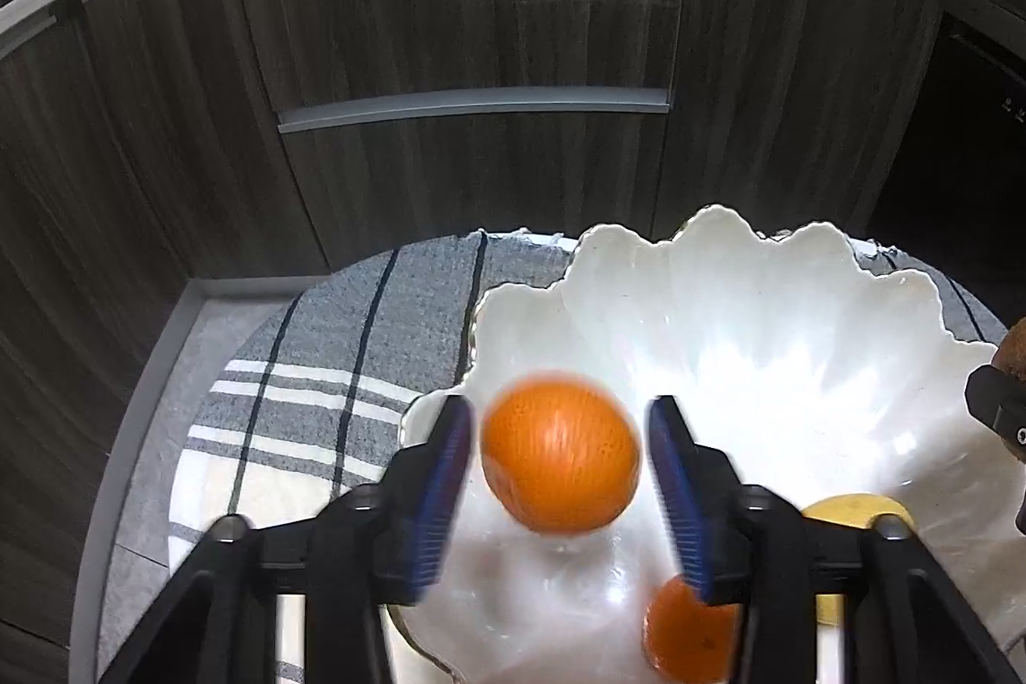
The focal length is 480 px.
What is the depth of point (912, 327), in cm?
20.3
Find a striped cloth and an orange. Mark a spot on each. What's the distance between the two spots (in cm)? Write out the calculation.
Striped cloth: pixel (298, 422), depth ≈ 22.4 cm
Orange: pixel (558, 446), depth ≈ 10.0 cm
Difference across the image ≈ 14.5 cm
Depth difference = 22.4 - 10.0 = 12.4 cm
Total distance = √(difference across the image² + depth difference²) = √(14.5² + 12.4²) = 19.1 cm
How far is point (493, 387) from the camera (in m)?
0.187
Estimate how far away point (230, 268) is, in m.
0.818
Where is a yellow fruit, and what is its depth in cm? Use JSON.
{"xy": [852, 510], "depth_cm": 13.9}
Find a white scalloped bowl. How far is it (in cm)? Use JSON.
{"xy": [826, 373], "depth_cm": 22.7}
